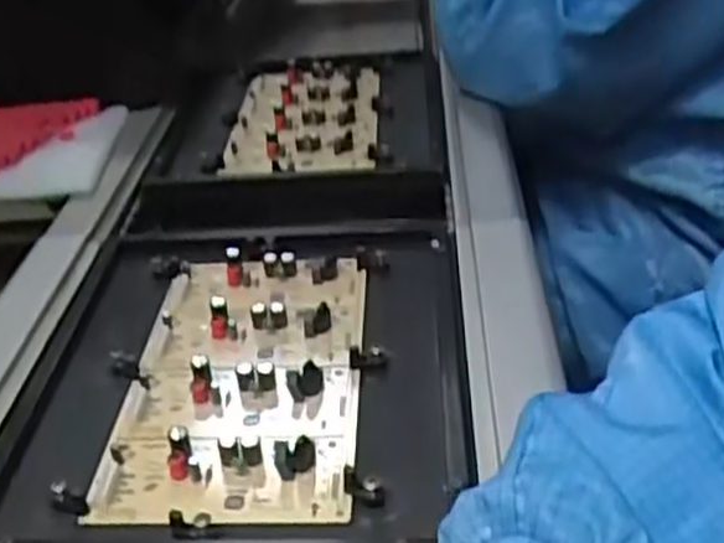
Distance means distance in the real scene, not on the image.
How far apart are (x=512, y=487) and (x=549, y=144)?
0.584 meters

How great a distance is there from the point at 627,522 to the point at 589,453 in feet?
0.092

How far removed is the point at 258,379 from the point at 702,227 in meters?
0.548

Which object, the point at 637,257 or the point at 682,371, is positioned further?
the point at 637,257

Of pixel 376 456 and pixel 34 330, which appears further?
pixel 34 330

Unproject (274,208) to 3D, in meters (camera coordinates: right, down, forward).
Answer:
(-0.069, -0.049, 0.720)

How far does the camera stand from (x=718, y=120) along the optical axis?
2.770 ft

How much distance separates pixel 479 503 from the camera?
1.014 feet

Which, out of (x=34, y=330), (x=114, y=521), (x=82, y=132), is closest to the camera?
(x=114, y=521)

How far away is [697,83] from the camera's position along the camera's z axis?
2.762ft

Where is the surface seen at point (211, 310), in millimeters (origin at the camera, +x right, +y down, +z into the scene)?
(-87, 22, 524)

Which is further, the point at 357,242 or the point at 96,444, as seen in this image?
the point at 357,242

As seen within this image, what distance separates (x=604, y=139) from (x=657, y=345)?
0.528m

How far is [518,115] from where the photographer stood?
80.2 centimetres

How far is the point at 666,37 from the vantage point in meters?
0.824

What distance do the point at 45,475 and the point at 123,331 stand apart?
106mm

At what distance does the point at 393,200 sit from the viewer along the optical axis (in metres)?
0.702

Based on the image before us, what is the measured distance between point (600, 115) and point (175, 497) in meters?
0.581

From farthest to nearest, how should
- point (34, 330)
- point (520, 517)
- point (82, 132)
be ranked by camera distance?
1. point (82, 132)
2. point (34, 330)
3. point (520, 517)

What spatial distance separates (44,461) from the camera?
43.7 cm

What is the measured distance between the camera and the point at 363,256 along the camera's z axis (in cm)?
57.6

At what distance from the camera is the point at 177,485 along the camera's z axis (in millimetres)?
427

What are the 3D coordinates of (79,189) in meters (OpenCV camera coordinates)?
(-0.211, -0.062, 0.679)
